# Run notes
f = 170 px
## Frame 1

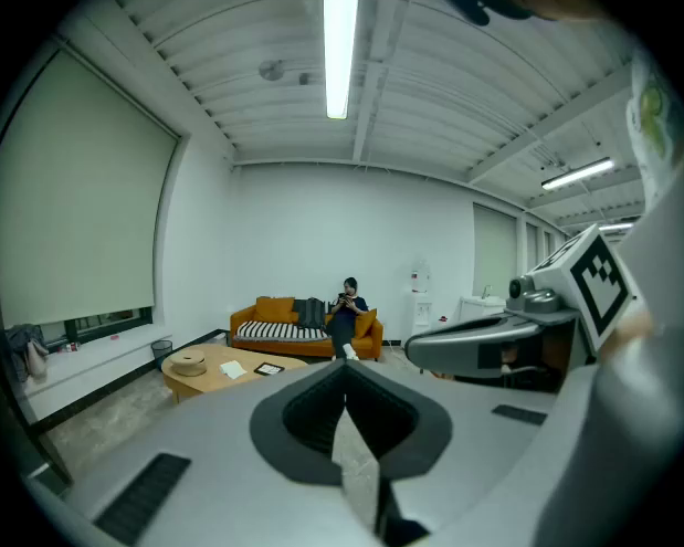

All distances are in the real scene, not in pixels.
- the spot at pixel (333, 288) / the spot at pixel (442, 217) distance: 2.0 metres
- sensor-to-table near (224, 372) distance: 0.7 metres
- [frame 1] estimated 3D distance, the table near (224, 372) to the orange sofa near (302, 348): 0.9 metres
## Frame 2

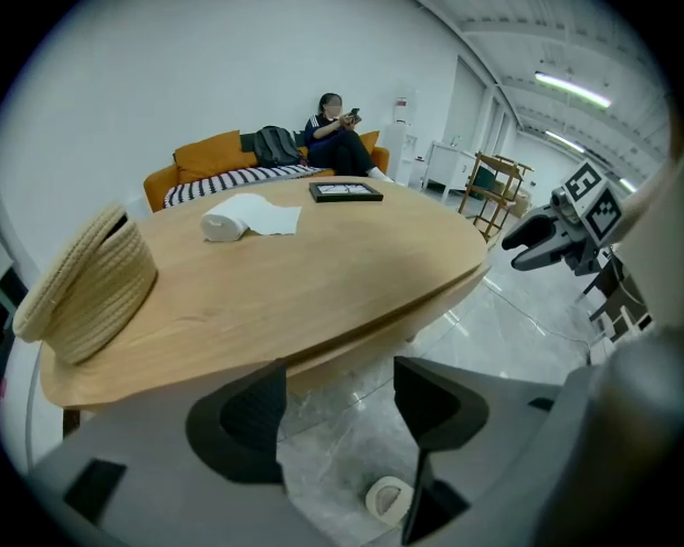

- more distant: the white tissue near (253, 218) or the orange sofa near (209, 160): The orange sofa
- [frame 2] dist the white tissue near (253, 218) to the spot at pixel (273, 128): 1.4 metres
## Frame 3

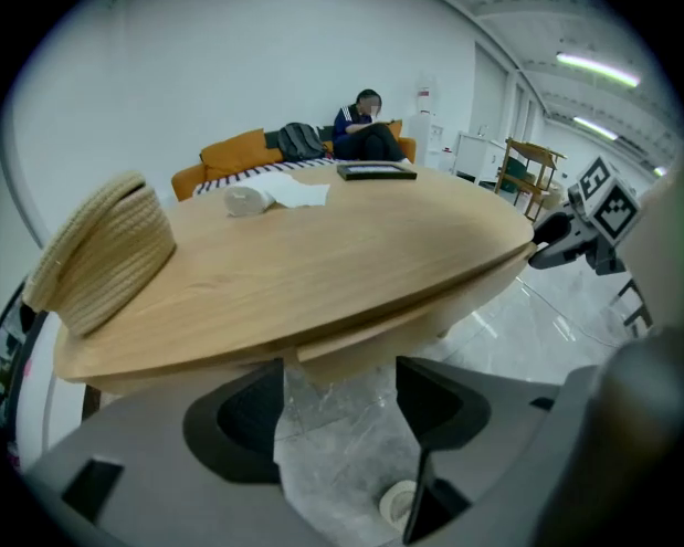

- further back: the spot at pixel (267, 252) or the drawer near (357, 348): The spot at pixel (267, 252)
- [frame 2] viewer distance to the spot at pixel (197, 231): 0.2 metres
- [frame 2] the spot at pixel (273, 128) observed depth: 1.0 metres
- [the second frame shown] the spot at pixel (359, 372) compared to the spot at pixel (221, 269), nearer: The spot at pixel (221, 269)
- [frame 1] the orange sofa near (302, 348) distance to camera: 1.6 metres
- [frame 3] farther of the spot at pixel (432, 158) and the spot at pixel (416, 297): The spot at pixel (432, 158)
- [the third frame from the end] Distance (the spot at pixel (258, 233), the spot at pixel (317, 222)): 0.9 metres
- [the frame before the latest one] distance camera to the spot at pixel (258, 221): 0.2 metres
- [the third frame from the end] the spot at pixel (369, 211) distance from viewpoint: 2.2 metres
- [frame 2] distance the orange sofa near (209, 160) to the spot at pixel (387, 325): 1.5 metres
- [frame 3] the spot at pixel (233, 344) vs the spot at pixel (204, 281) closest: The spot at pixel (233, 344)
